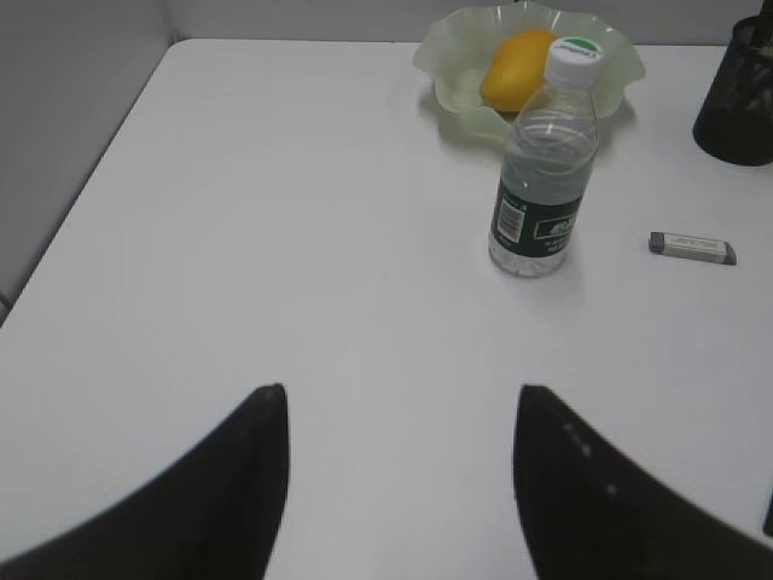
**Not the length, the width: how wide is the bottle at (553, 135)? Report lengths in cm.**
Something like 5.5 cm.

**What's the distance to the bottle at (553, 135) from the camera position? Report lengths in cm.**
I'd say 36.7 cm.

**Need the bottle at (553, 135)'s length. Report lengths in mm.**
It measures roughly 170 mm.

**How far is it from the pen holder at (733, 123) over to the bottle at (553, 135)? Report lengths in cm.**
Approximately 24.6 cm.

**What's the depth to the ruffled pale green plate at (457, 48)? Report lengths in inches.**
24.1 in.

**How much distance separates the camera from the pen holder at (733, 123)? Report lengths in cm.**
51.2 cm or so.

